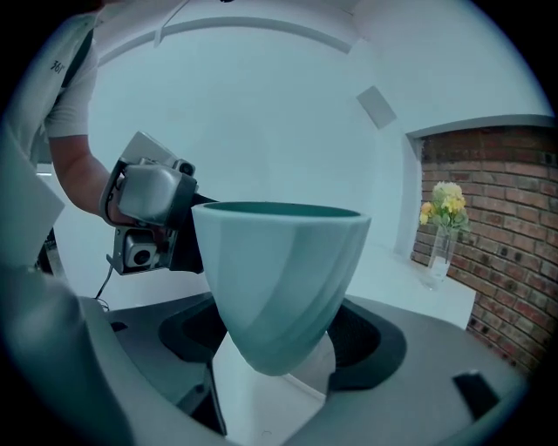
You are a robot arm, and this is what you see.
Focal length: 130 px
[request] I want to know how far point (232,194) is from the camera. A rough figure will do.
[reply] Roughly 51 centimetres.
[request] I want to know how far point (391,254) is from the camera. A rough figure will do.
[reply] Roughly 53 centimetres.
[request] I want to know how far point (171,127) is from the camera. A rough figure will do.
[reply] Roughly 38 centimetres.
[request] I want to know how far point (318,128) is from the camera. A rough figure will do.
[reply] Roughly 52 centimetres.
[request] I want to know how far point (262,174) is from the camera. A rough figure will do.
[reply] Roughly 52 centimetres.
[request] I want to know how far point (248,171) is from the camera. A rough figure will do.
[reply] Roughly 50 centimetres.
